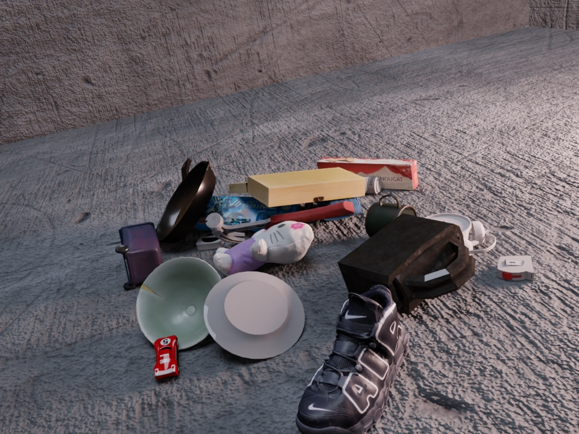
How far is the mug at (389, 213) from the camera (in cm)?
116.1
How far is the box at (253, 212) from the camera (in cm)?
137.0
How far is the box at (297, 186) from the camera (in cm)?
133.4
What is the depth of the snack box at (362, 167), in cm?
146.8
